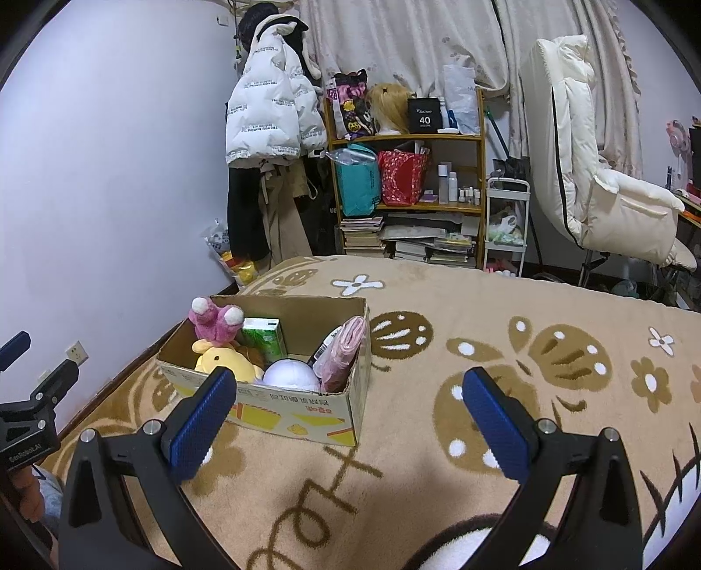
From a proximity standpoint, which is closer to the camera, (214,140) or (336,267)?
(336,267)

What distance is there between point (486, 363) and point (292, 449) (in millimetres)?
285

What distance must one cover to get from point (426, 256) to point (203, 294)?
45.44 inches

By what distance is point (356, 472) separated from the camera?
9.51 inches

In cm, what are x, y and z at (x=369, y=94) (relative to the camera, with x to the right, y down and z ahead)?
(9.0, -89.6, 99.1)

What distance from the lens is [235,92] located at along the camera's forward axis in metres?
0.793

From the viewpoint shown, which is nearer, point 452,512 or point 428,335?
point 452,512

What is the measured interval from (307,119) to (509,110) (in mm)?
956

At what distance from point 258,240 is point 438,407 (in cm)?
111.7

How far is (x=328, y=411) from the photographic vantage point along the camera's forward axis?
23.1 centimetres

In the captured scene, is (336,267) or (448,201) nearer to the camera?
(336,267)

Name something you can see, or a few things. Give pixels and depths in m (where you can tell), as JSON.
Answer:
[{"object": "green carton", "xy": [262, 337], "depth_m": 0.349}, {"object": "pink wrapped pack", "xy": [342, 350], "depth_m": 0.227}, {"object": "white padded chair", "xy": [604, 184]}, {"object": "yellow plush", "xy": [223, 361]}, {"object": "cardboard box", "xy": [302, 407], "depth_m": 0.234}, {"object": "tan patterned blanket", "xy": [438, 438], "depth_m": 0.263}]

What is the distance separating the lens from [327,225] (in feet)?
4.423

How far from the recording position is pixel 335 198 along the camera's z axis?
1.228 metres

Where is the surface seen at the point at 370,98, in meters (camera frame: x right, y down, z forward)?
(0.094, -0.876, 1.002)

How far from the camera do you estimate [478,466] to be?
22.2 centimetres

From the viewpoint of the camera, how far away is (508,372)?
1.050ft

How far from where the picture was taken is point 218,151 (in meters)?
1.164
